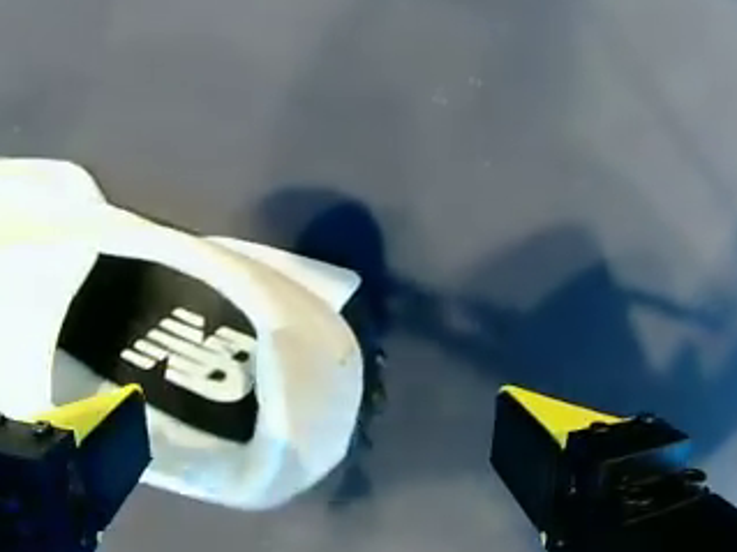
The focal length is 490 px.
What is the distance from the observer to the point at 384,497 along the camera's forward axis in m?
0.226

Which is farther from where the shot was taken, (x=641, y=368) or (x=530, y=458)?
(x=641, y=368)

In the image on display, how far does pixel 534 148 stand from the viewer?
22.8 cm

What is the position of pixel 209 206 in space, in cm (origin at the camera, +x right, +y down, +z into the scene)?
(-7.6, -3.2, 22.2)

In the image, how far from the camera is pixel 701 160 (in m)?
0.232

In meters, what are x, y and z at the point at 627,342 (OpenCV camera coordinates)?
(0.136, 0.039, 0.230)

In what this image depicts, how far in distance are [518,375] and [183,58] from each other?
0.761 feet

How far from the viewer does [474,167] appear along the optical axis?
22.7 cm

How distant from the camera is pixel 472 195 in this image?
227mm

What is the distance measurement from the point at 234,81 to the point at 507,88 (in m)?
0.138

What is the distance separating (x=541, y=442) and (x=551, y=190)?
0.164m

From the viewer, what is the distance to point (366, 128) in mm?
225

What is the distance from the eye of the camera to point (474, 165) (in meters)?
0.227

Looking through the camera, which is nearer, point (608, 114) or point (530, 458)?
point (530, 458)

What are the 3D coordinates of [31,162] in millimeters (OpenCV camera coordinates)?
(-182, -56, 213)

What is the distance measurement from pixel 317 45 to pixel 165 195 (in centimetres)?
10.7

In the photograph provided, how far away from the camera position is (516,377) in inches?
8.96

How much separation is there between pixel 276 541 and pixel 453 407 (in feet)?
0.375

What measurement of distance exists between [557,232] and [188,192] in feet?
0.596

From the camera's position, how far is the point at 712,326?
232 millimetres
